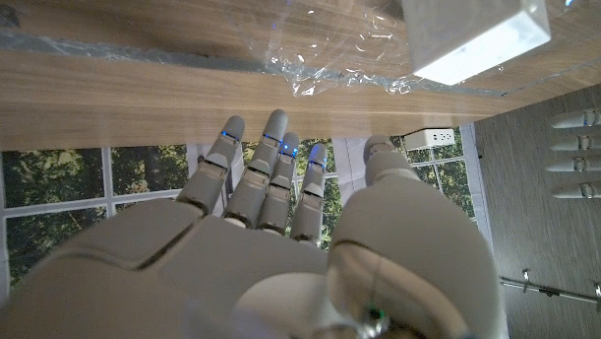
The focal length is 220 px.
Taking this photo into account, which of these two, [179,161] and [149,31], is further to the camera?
[179,161]

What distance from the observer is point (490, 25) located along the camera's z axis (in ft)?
0.360

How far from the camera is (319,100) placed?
0.303 meters

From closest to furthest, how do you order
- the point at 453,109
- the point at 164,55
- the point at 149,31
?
the point at 149,31
the point at 164,55
the point at 453,109

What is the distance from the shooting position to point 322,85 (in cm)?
25.2

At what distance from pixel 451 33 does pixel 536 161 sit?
72.55 inches

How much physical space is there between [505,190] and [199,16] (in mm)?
2013

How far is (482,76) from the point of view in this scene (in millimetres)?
312

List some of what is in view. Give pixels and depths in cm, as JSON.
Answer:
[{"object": "package", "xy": [473, 33], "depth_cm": 11.5}]

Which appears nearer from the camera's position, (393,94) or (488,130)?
(393,94)

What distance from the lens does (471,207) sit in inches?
29.40

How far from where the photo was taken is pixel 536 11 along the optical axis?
10.8 centimetres

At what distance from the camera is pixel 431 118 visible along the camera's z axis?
520mm

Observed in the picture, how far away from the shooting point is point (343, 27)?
172 millimetres

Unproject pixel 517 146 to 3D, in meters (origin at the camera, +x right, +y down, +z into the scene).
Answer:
(1.408, -0.137, 1.404)

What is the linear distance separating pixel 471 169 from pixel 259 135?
776mm

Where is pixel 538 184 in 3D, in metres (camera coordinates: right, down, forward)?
(1.490, 0.089, 1.346)

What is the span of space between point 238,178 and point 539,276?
200.5cm
